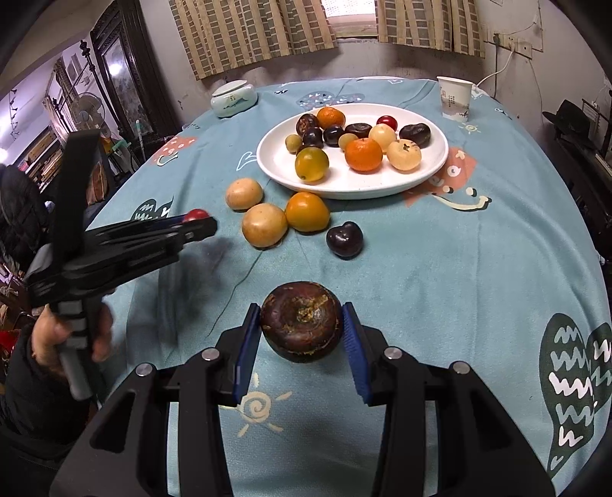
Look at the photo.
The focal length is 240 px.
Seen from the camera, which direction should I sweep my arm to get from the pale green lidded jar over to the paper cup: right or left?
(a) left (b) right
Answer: (b) right
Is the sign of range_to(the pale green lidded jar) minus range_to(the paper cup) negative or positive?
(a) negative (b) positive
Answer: (b) positive
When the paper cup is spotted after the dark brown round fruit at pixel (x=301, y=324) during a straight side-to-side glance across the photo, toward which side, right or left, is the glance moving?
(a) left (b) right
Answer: (b) right
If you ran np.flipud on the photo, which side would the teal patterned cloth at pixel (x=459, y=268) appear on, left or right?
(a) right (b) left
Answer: (a) right
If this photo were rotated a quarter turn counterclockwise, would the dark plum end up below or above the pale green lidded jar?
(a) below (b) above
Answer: (b) above
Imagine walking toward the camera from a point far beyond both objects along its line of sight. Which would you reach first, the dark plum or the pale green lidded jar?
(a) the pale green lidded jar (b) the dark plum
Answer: (a) the pale green lidded jar
